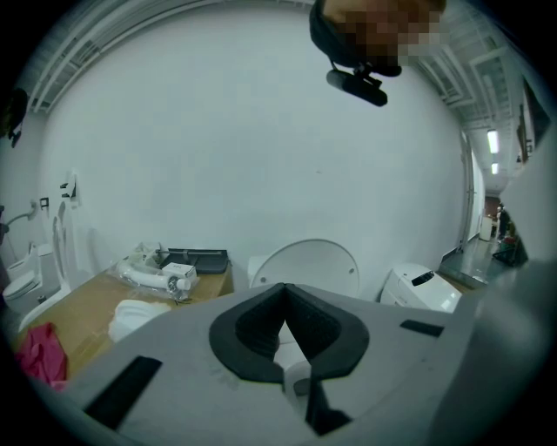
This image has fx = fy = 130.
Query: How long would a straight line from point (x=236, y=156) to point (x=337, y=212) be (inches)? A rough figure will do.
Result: 20 inches
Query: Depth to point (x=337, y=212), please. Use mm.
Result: 572 millimetres
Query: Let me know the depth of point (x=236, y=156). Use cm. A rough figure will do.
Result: 47 centimetres
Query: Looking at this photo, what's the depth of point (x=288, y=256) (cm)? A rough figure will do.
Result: 34 centimetres
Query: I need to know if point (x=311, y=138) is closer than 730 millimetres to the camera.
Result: yes
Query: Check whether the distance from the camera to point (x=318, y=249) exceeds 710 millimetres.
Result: no
